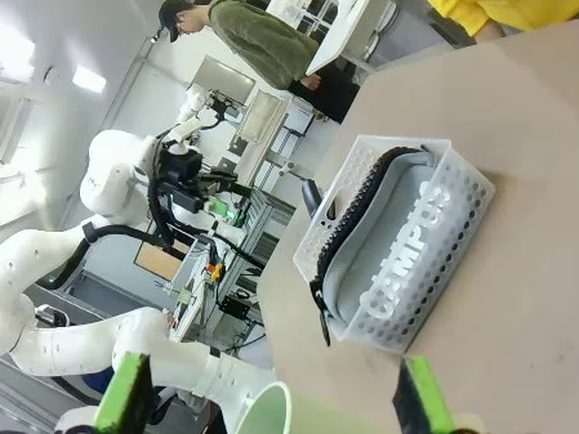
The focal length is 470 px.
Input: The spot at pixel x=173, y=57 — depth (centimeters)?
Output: 503.1
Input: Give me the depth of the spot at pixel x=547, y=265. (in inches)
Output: 12.7
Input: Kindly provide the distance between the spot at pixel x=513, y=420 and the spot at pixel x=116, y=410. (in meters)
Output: 0.286
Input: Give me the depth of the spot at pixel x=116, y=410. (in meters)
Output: 0.098
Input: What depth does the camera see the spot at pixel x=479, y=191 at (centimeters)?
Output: 42.7
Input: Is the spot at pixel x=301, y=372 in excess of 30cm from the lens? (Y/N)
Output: Y
